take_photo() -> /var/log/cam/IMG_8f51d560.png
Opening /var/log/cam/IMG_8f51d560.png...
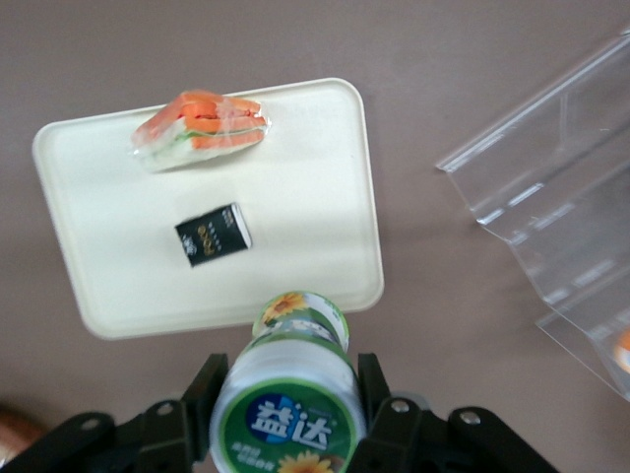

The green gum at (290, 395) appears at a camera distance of 122 millimetres.
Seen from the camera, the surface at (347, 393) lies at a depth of 123 millimetres.
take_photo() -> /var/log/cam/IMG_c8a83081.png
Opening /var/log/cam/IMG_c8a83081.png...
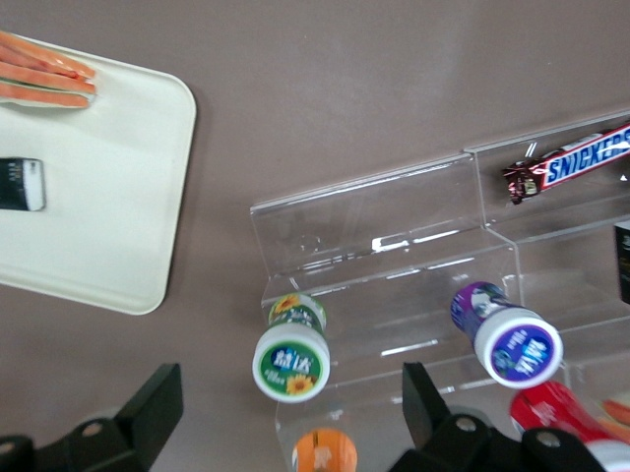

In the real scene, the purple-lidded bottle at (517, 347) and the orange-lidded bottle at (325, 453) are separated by 157 millimetres, point to point.
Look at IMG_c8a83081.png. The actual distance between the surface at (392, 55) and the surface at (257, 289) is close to 289 millimetres.
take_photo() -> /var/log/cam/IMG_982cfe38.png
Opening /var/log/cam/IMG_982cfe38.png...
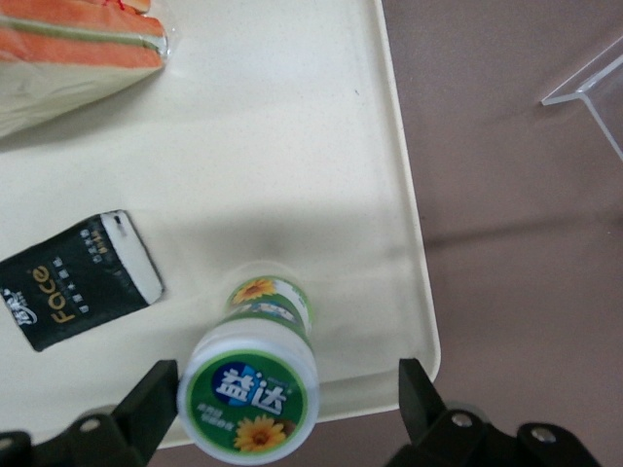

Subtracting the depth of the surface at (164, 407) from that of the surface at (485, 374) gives 102 millimetres.
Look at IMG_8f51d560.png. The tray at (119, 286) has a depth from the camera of 475 millimetres.
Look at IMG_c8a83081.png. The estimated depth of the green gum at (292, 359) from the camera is 265 millimetres.
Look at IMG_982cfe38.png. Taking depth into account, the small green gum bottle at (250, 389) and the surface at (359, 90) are 153 millimetres apart.
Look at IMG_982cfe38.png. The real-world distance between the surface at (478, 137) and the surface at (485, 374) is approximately 141 millimetres.
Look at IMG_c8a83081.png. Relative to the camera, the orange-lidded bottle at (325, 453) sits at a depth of 275 millimetres.
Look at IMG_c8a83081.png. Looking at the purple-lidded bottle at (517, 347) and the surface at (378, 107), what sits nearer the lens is the purple-lidded bottle at (517, 347).
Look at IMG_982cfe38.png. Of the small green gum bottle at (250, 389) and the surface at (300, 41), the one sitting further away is the surface at (300, 41).
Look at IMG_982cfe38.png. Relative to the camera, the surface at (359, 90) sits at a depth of 198 millimetres.
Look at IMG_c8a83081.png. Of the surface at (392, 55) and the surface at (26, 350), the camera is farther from the surface at (26, 350).
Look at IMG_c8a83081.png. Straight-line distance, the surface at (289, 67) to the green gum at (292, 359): 287 millimetres.
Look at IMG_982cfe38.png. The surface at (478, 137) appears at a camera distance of 202 millimetres.
